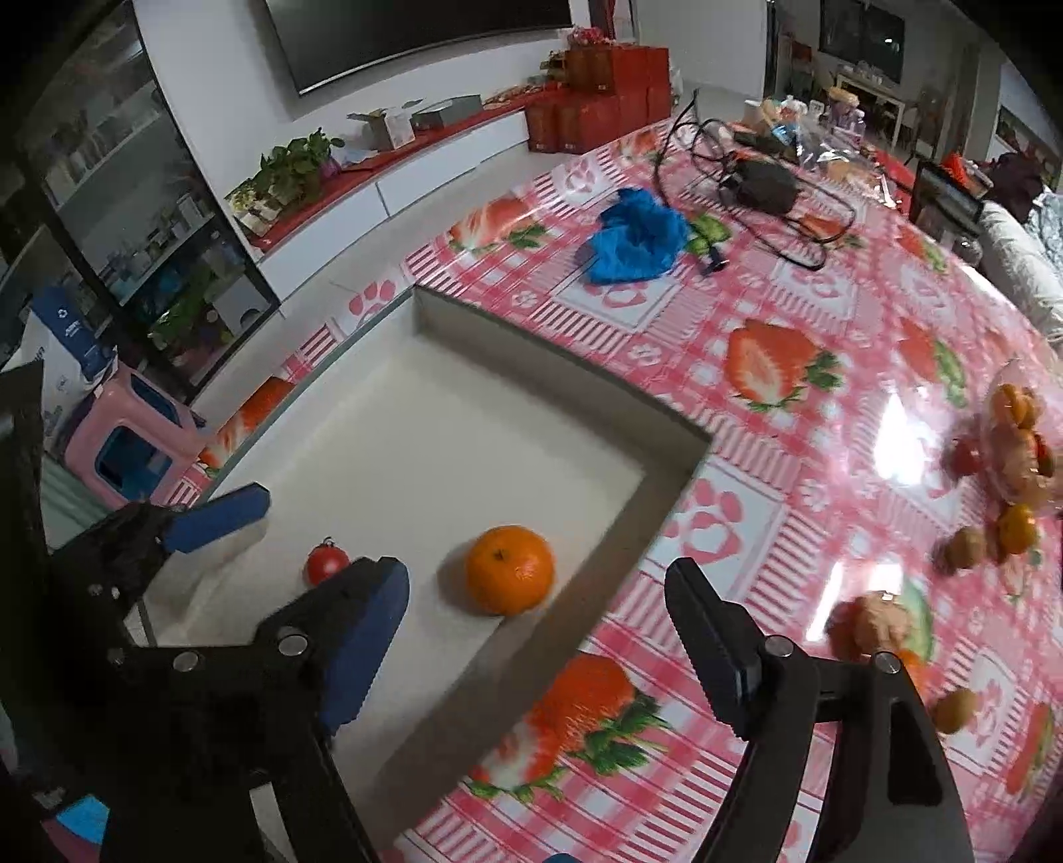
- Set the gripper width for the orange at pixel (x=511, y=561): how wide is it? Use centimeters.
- About 3.4 cm.
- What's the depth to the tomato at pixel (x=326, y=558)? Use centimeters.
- About 17.0 cm.
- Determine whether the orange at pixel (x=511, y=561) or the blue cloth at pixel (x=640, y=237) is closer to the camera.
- The orange.
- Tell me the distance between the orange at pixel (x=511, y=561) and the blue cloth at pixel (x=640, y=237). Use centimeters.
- About 26.0 cm.
